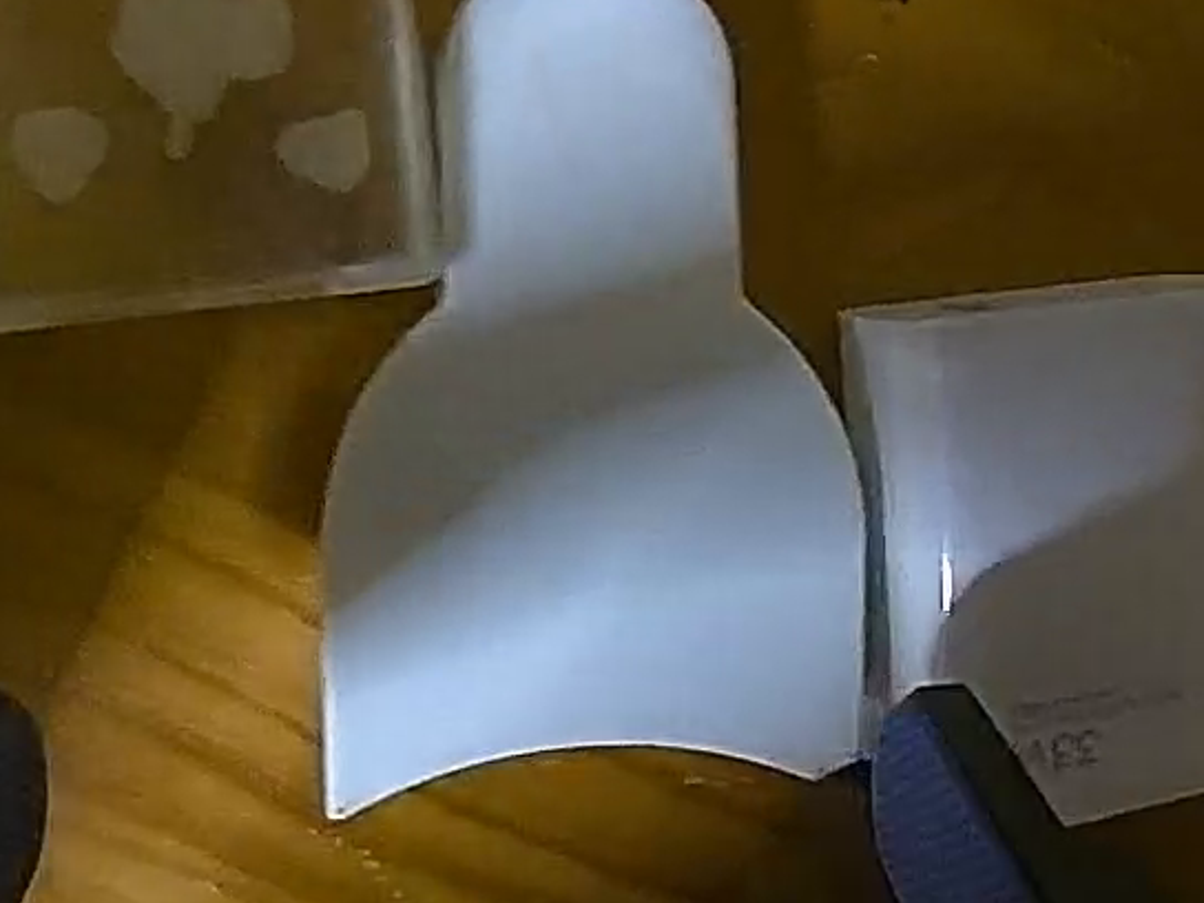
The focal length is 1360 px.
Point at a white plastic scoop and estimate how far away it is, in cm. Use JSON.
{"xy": [596, 483], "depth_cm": 12.7}
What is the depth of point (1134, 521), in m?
0.122
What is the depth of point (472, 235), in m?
0.127
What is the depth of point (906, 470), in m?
0.124
